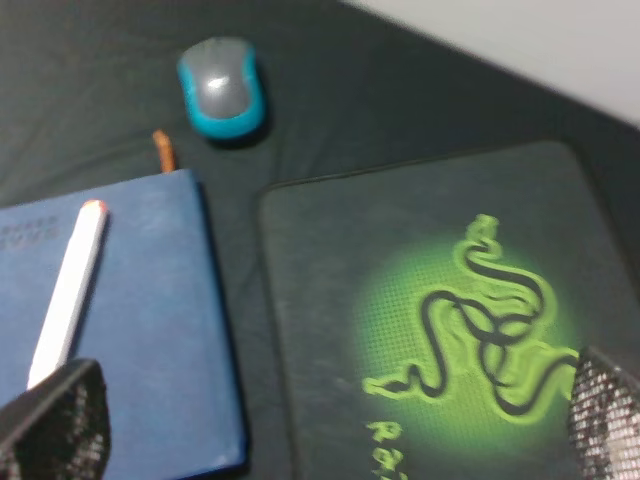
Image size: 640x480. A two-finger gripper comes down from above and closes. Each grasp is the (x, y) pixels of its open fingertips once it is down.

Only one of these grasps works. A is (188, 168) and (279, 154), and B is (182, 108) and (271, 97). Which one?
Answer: B

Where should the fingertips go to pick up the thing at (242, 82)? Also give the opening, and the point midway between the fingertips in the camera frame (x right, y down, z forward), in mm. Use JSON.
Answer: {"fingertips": [[176, 101], [272, 82]], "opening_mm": 78, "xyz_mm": [-78, -120, 490]}

